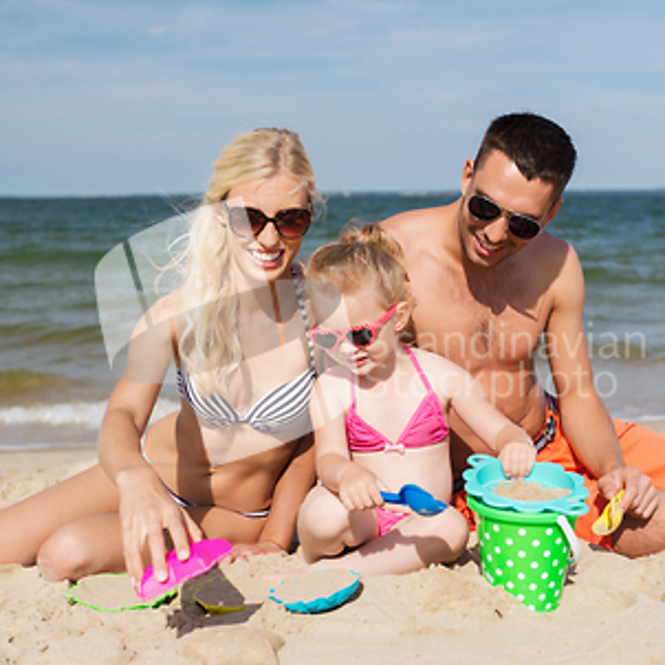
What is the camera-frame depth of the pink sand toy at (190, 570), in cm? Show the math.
Edge pixels: (138, 592), (231, 544)
True size across the line of sight: about 29.8 cm
Apparent size = sqrt((231 - 138)^2 + (592 - 544)^2) = 105 px
Focal length: about 740 px
Depth = focal length * true size / apparent size = 740 * 29.8 / 105 = 210.0 cm
